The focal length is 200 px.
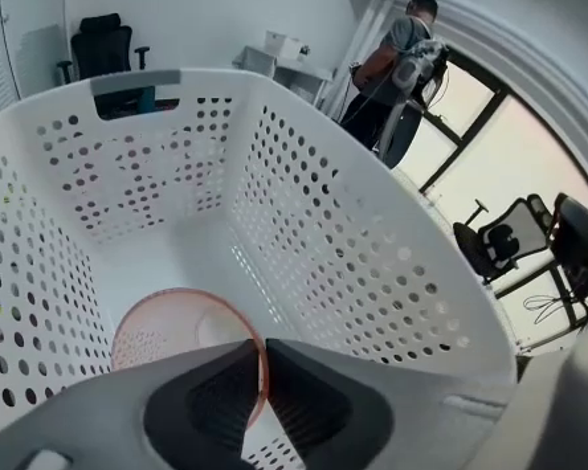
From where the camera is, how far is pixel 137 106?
145.4 cm

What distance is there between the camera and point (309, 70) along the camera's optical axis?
1.827 metres

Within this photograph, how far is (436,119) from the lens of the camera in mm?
2096

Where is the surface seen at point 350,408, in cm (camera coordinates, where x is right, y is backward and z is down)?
(1.7, -4.4, 4.6)

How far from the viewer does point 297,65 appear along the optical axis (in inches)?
67.07

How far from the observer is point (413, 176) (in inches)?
101.42

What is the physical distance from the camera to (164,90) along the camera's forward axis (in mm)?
1594

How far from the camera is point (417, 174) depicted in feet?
8.280

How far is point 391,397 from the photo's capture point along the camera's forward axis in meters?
0.042

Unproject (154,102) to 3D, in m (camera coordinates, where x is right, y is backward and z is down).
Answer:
(-1.360, -1.514, -1.372)

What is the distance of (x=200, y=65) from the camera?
1.616 metres
